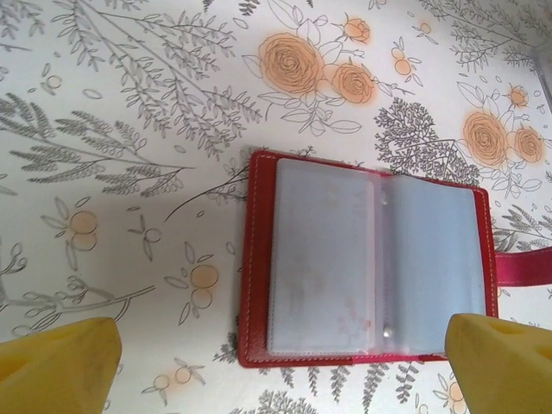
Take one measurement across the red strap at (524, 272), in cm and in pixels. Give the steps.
Real span ≈ 2.0 cm
Opposite edges: (523, 251), (526, 285)
Apparent span = √((526 - 523)² + (285 - 251)²) = 34 px
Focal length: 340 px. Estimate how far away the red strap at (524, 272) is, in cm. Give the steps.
Distance = focal length · real span / apparent span = 340 · 2.0 / 34 = 20.0 cm
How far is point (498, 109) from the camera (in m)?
0.24
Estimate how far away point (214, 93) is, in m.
0.18
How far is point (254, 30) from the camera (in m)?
0.19
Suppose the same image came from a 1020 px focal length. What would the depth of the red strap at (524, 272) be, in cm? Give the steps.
Distance = focal length · real span / apparent span = 1020 · 2.0 / 34 = 60.0 cm
